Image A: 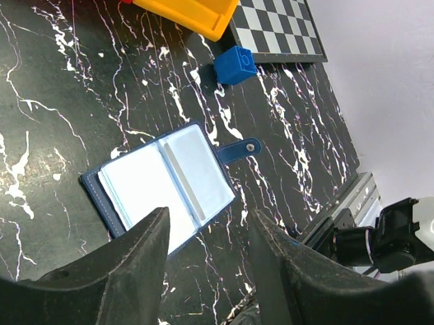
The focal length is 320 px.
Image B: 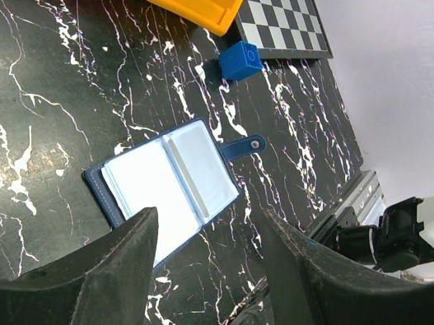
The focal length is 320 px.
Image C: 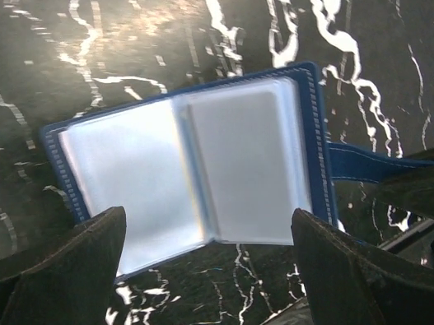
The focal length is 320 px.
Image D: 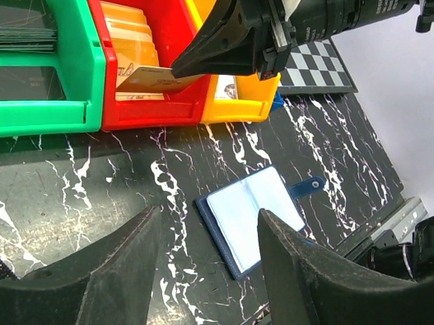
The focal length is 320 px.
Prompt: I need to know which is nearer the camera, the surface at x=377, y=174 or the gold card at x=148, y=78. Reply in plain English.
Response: Between the gold card at x=148, y=78 and the surface at x=377, y=174, the nearer to the camera turns out to be the gold card at x=148, y=78.

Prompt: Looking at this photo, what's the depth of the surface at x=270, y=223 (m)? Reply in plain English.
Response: In camera coordinates, the surface at x=270, y=223 has a depth of 0.120 m.

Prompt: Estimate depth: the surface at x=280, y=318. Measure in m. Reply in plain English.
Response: The surface at x=280, y=318 lies at roughly 0.099 m from the camera.

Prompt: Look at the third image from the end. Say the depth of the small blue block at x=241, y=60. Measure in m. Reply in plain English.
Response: The small blue block at x=241, y=60 lies at roughly 0.389 m from the camera.

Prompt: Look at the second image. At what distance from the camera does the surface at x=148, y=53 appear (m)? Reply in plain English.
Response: The distance from the camera to the surface at x=148, y=53 is 0.333 m.

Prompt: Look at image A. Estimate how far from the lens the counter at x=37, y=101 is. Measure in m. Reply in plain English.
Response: The counter at x=37, y=101 sits 0.248 m from the camera.

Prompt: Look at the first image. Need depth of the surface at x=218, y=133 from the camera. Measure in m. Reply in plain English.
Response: The depth of the surface at x=218, y=133 is 0.395 m.

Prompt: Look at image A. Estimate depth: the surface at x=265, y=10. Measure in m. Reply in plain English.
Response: From where the picture was taken, the surface at x=265, y=10 is about 0.522 m away.

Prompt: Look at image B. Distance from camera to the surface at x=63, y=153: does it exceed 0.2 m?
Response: yes

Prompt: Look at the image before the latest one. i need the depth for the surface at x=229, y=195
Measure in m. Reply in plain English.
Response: The surface at x=229, y=195 has a depth from the camera of 0.190 m.

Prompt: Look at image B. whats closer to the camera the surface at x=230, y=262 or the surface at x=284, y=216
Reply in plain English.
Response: Of the surface at x=230, y=262 and the surface at x=284, y=216, the lower depth value goes to the surface at x=230, y=262.

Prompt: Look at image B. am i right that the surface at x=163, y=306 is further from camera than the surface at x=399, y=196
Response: no

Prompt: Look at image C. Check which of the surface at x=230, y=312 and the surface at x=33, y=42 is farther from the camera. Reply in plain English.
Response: Comparing the surface at x=230, y=312 with the surface at x=33, y=42, the object at greater depth is the surface at x=230, y=312.

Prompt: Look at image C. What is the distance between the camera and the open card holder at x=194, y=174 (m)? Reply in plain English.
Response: From the lens, the open card holder at x=194, y=174 is about 0.193 m away.

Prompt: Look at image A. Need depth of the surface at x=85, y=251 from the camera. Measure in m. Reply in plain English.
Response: The estimated depth of the surface at x=85, y=251 from the camera is 0.243 m.

